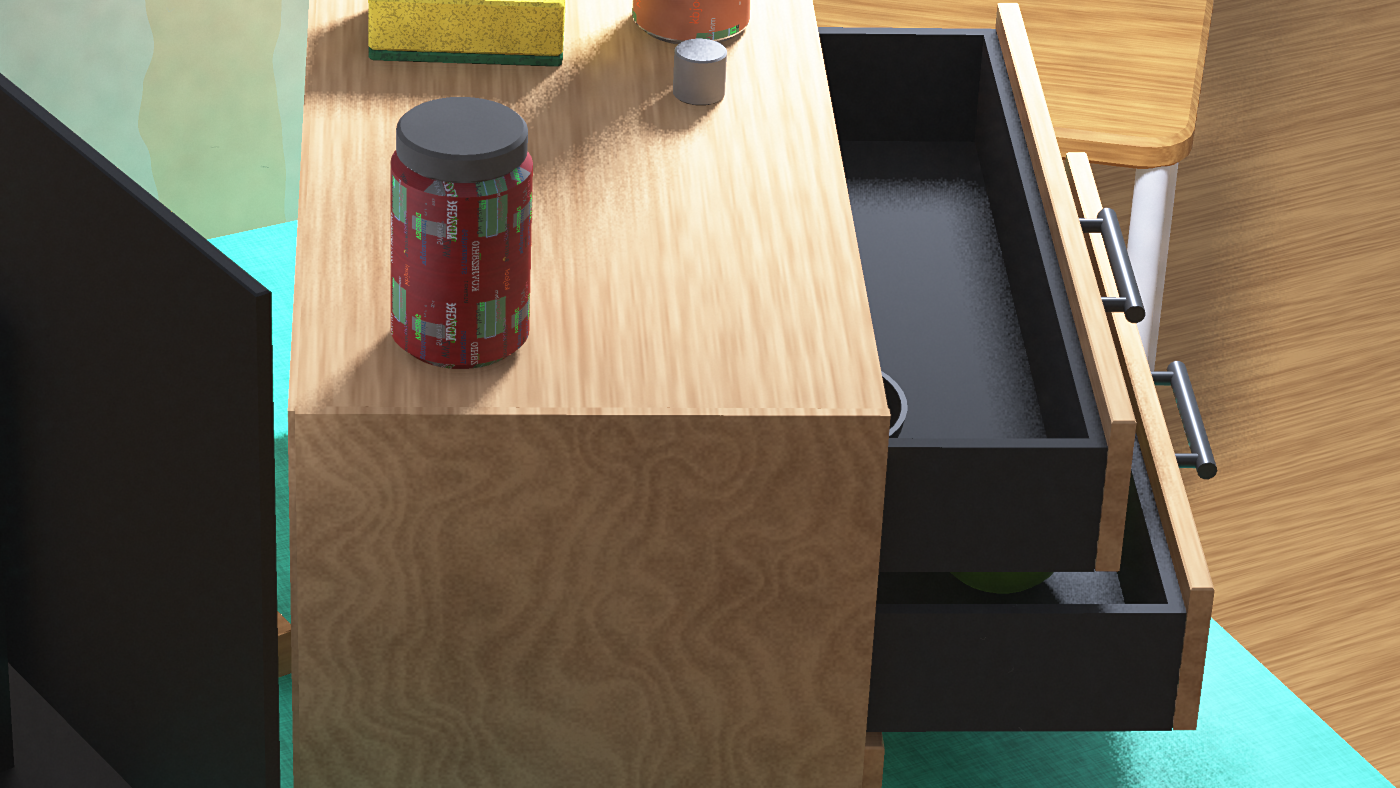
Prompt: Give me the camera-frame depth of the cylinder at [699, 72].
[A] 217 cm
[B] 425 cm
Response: [A]

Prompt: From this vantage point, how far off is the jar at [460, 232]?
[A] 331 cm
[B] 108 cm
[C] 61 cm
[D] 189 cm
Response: [D]

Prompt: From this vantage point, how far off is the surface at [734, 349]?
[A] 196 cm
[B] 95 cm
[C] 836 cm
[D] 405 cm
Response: [A]

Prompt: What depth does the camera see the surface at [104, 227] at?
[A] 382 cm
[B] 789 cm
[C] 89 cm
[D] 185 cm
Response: [D]

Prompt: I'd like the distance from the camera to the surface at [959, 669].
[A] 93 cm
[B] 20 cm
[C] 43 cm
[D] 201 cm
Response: [D]

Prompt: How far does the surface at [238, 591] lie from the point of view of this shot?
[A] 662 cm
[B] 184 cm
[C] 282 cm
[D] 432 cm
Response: [B]

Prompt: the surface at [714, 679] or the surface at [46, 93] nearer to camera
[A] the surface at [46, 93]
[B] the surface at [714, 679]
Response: [B]

